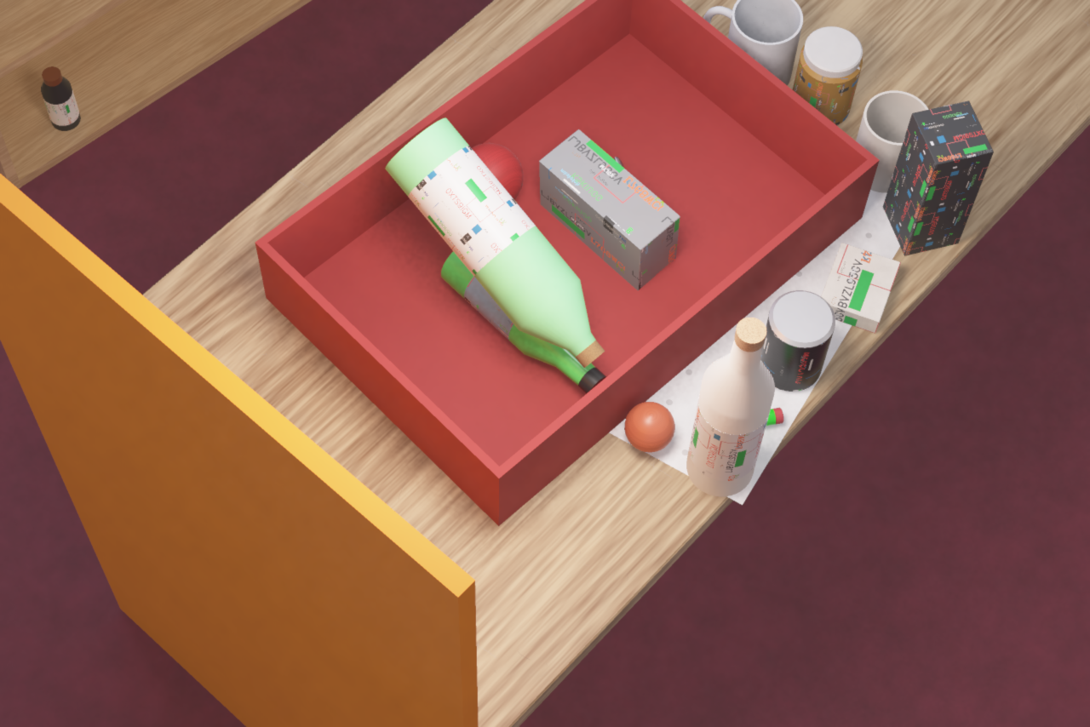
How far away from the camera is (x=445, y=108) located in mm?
2240

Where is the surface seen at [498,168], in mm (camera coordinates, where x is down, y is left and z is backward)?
(-228, 54, -2245)

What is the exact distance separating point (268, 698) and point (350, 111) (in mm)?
1159

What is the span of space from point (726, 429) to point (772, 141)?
0.498 m

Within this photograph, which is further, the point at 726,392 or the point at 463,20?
the point at 463,20

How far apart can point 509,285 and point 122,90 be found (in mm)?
1344

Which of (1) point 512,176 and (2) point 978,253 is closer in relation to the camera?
(1) point 512,176

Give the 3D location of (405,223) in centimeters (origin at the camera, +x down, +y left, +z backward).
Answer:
(-16.8, 16.7, -230.0)

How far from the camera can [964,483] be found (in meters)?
2.898

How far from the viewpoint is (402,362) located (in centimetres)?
220.6

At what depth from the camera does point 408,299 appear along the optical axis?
2.248 m

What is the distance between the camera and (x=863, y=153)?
222.2 centimetres

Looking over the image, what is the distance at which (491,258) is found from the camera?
2091mm

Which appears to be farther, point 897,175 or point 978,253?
point 978,253

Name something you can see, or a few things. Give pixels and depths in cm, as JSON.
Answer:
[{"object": "bottle", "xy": [731, 415], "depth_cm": 197.1}, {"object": "ball", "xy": [650, 426], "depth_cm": 211.5}]

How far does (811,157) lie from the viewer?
90.78 inches

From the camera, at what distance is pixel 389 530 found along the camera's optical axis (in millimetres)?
1551

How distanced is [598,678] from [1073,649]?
2.260ft
